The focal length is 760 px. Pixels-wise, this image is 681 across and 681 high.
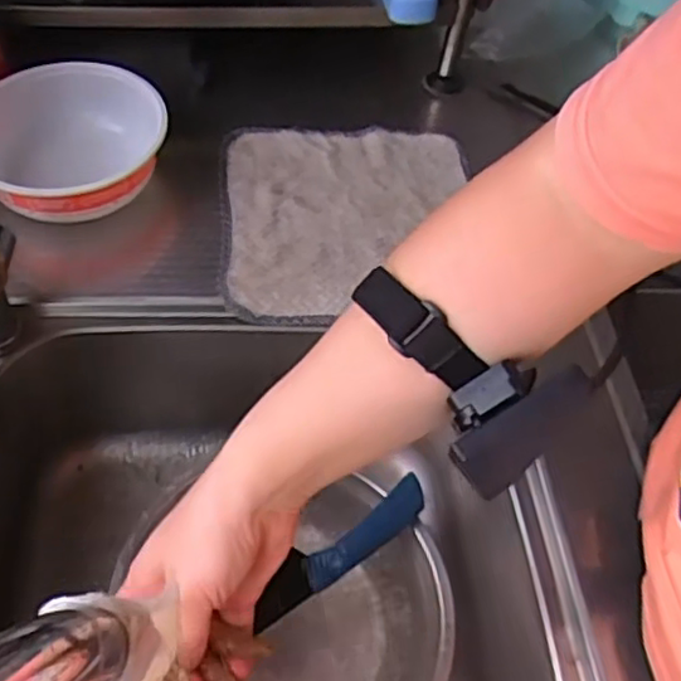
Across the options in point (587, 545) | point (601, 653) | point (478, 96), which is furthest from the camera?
point (478, 96)

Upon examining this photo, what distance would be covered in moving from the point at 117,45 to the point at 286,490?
0.538 metres

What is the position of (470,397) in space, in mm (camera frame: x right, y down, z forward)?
(59, 26, 364)

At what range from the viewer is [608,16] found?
900mm

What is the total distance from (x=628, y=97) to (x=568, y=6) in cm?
68.3

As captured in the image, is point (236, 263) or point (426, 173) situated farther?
point (426, 173)

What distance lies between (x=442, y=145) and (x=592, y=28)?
0.950ft

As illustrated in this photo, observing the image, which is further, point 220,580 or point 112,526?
point 112,526

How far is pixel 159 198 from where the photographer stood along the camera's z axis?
0.708 meters

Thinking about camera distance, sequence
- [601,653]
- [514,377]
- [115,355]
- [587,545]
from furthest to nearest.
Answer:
[115,355]
[587,545]
[601,653]
[514,377]

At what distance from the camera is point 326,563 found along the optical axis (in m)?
0.600

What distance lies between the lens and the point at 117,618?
218 mm

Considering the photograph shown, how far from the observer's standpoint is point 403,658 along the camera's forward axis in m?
0.623

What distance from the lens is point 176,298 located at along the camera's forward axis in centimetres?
60.6

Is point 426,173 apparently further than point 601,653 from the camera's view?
Yes

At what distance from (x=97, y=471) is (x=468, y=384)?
45.8cm

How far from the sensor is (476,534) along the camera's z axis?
2.240 feet

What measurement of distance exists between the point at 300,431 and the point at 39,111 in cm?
46.5

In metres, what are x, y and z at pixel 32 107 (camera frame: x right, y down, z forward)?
(-0.284, -0.215, 0.661)

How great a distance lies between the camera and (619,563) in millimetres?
540

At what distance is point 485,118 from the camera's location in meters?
0.827

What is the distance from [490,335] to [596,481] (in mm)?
258

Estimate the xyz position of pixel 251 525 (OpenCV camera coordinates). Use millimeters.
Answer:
(-45, 92, 382)
